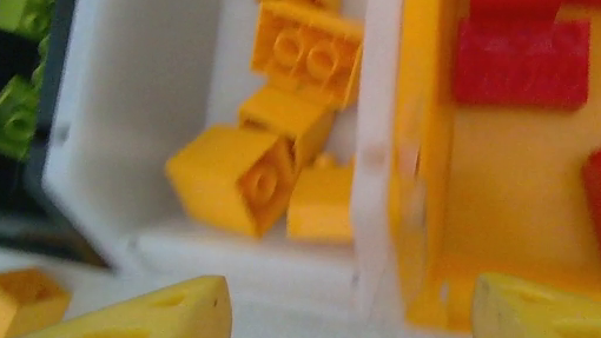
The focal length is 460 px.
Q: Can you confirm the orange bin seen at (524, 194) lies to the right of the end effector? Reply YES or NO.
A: YES.
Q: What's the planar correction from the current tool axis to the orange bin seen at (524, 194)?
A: Right: 7.1 centimetres, down: 3.4 centimetres.
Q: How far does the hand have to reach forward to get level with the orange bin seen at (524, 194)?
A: 8.5 centimetres.
